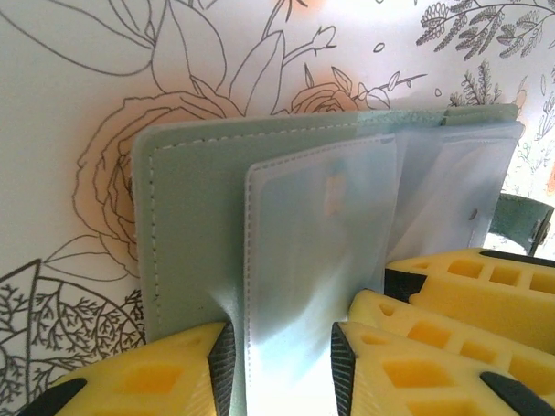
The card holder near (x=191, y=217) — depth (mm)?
74mm
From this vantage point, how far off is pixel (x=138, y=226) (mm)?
69mm
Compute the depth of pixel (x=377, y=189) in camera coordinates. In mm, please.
107mm
